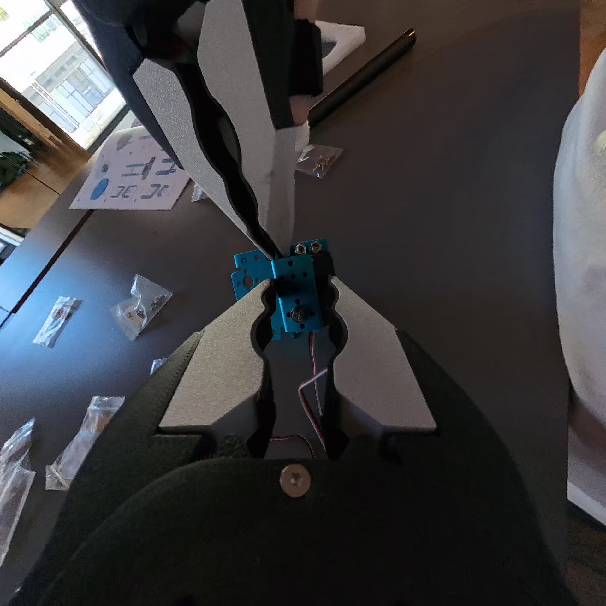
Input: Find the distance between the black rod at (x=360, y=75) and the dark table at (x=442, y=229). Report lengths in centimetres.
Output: approx. 22.7 cm
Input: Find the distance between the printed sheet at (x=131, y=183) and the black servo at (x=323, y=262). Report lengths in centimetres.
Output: approx. 41.9 cm
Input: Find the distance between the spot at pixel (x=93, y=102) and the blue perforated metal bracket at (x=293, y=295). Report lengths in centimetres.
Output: approx. 431.2 cm
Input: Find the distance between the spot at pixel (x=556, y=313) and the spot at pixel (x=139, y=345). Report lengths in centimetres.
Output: approx. 31.6 cm
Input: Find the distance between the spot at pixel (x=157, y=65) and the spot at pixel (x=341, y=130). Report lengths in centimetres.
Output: approx. 21.8 cm
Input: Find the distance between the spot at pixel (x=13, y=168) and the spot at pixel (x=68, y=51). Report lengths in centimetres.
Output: approx. 236.6 cm
